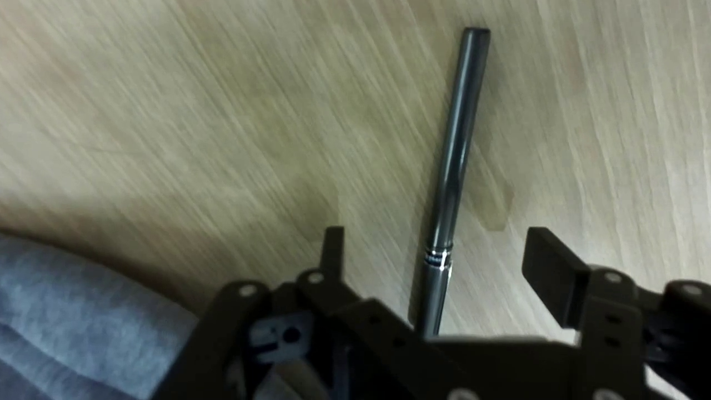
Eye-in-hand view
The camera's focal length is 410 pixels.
1. Could you figure out which of the spot at (254,335) and the spot at (539,244) is farther away?
The spot at (539,244)
2. Say the depth of the spot at (216,210). Round it.
16 cm
3. Guess how far the pen at (456,150) is from the lens. Round it.
15 cm
